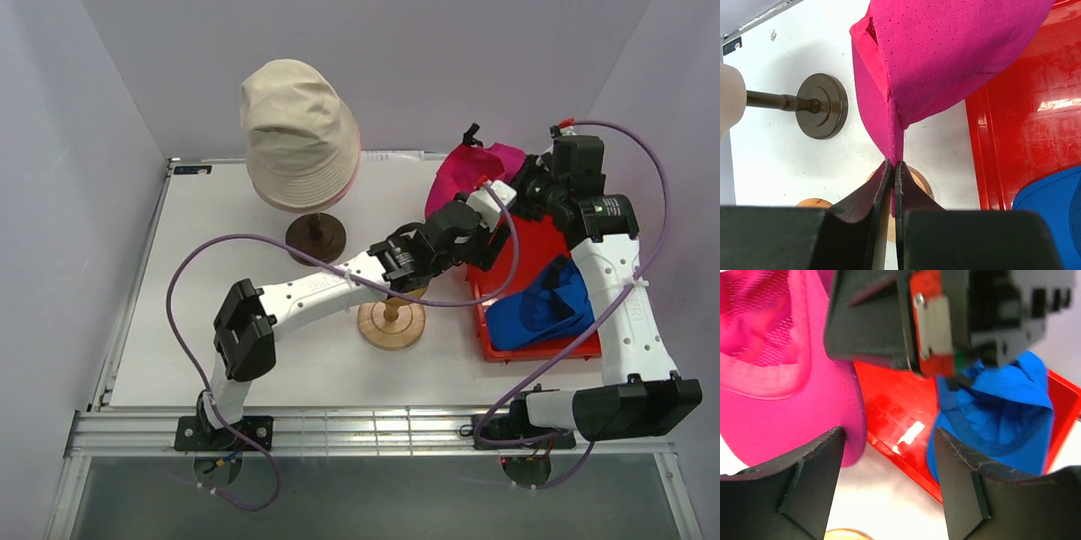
In camera coordinates, the spot at (911, 186) has a depth of 10.0 centimeters.
In camera coordinates, the magenta cap at (954, 50) has a depth of 13.2 centimeters.
From where the picture was taken, the spot at (1055, 98) is about 35.4 centimeters away.
